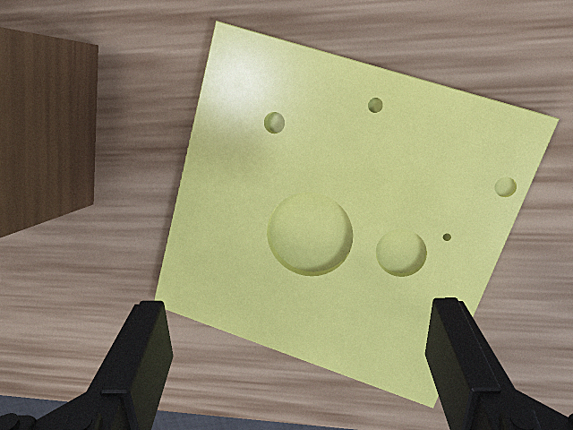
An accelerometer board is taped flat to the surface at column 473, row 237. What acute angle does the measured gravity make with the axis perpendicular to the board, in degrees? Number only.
0
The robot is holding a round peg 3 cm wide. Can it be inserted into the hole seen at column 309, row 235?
yes
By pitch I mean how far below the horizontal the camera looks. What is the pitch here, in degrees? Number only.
72
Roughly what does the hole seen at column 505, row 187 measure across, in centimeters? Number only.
1
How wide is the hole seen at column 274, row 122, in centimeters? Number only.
1
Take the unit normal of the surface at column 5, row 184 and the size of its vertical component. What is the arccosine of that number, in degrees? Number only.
90
